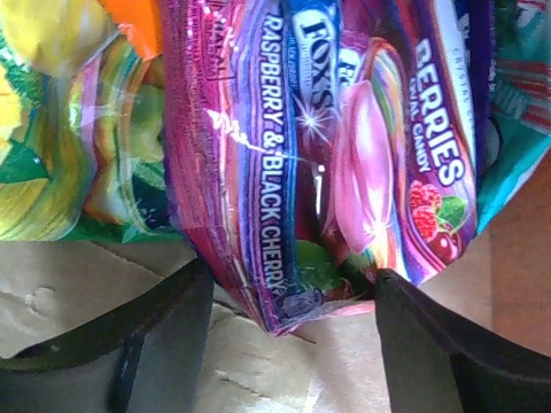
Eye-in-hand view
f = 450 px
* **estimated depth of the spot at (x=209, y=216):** 0.113 meters.
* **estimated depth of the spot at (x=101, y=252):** 0.138 meters.
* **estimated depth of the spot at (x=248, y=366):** 0.164 meters.
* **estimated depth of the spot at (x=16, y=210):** 0.108 meters.
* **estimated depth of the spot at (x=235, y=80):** 0.106 meters.
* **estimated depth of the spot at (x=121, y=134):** 0.121 meters.
